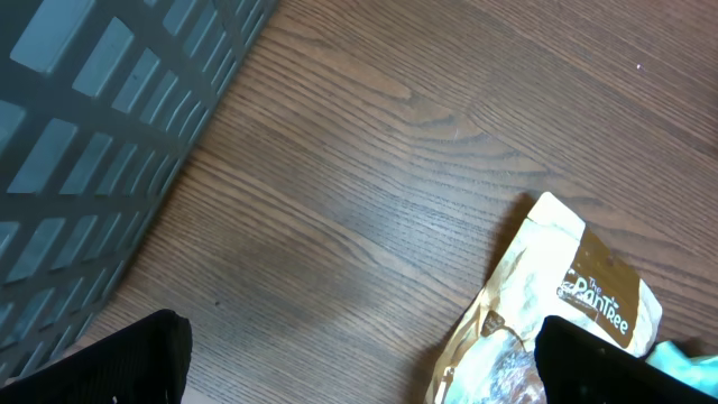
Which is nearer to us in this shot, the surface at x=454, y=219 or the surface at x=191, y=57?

the surface at x=191, y=57

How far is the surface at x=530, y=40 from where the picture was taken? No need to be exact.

30cm

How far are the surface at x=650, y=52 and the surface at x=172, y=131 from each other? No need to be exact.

39cm

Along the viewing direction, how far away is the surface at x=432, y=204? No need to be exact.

29cm

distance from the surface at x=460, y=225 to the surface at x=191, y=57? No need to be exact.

22cm

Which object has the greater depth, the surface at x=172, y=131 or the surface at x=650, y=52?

the surface at x=650, y=52

